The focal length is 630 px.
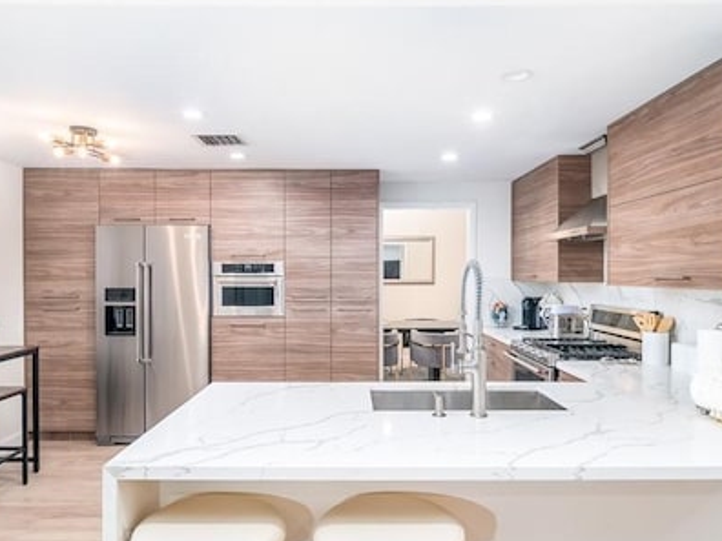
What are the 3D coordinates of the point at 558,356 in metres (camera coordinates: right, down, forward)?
(1.17, 0.51, 3.70)

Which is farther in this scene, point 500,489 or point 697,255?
point 697,255

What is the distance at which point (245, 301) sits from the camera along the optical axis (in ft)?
16.4

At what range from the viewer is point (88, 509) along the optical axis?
356cm

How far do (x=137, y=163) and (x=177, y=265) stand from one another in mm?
815

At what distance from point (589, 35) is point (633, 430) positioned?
4.44 ft

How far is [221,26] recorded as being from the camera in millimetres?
2195

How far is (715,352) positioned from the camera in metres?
2.22

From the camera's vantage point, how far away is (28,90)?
296cm

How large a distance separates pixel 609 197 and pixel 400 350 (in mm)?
4843

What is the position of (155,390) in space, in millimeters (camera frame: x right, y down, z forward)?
(-1621, 957, 4927)

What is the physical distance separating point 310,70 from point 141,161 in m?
2.45

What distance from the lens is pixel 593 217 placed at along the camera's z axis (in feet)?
12.3

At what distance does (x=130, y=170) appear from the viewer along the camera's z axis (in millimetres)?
5001

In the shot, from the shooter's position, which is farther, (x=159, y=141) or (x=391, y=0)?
(x=159, y=141)

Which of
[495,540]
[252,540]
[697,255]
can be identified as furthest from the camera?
[697,255]

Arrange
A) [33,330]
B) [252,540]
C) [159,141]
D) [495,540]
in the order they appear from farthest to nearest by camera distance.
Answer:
[33,330] → [159,141] → [495,540] → [252,540]

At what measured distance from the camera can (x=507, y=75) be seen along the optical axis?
2746 millimetres

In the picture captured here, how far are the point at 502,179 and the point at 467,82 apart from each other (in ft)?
9.78

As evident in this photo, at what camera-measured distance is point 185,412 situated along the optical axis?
211 centimetres

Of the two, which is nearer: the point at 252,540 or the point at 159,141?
the point at 252,540

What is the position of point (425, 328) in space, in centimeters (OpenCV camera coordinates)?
(75, 68, 724)

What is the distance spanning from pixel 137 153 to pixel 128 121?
3.02 ft
